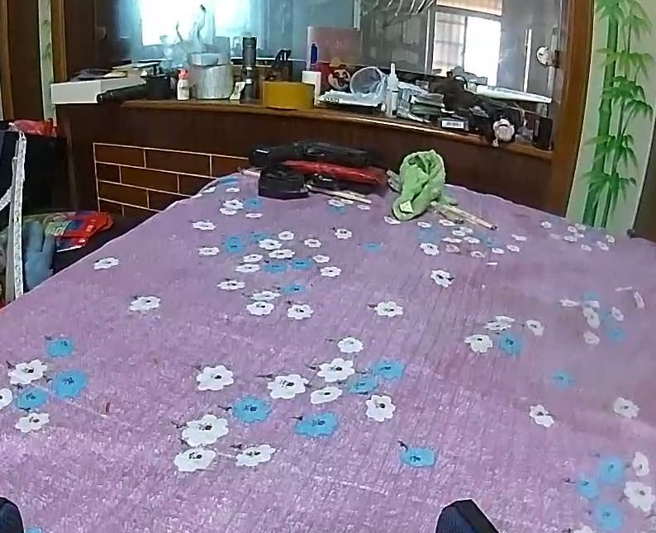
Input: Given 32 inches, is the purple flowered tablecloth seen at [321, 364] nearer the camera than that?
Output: Yes
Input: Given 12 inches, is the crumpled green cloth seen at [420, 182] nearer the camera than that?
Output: No
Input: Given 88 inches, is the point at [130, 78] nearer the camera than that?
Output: Yes
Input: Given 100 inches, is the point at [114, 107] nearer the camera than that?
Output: Yes
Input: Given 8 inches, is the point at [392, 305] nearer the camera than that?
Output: No
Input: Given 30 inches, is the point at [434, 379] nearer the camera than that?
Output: Yes
